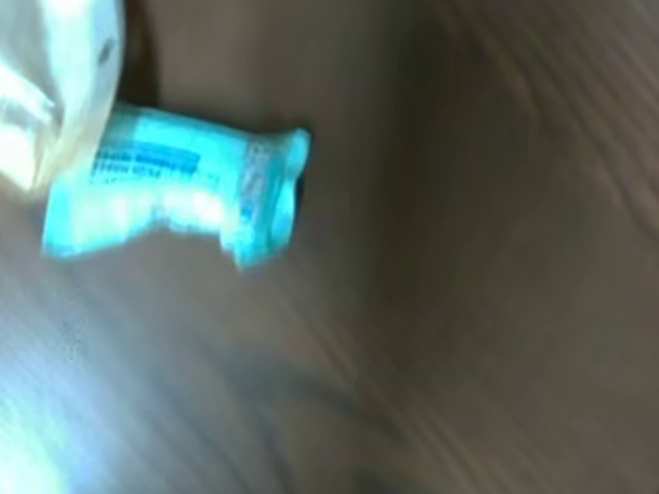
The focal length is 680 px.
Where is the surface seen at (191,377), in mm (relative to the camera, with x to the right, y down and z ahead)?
(-75, 71, 360)

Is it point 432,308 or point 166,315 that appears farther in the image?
point 432,308

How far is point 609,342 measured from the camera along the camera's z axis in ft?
1.367

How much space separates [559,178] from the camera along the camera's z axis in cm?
41.2

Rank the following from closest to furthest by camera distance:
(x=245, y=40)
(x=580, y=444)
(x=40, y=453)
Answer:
1. (x=40, y=453)
2. (x=245, y=40)
3. (x=580, y=444)

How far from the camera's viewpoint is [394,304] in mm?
387

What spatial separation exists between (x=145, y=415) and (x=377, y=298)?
142mm

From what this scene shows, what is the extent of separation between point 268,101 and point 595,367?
0.240 m

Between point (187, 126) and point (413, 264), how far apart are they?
0.149m

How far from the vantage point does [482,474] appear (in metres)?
0.396

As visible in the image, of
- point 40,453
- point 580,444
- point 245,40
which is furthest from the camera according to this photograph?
point 580,444

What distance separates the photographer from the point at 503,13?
407 mm

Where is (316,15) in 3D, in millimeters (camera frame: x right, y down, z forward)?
(-8, -128, 382)

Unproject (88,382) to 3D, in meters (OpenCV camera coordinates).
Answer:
(-0.128, 0.072, 0.347)

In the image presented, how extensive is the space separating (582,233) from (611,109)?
74 mm

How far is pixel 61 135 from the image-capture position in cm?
30.9

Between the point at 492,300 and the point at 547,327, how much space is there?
0.036 m

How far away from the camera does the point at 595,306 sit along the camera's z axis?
1.362 ft

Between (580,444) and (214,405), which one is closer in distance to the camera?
(214,405)

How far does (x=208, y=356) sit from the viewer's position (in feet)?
1.188

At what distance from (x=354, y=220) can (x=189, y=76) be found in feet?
0.395

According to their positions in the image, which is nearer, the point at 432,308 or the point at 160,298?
the point at 160,298

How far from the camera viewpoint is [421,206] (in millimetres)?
392
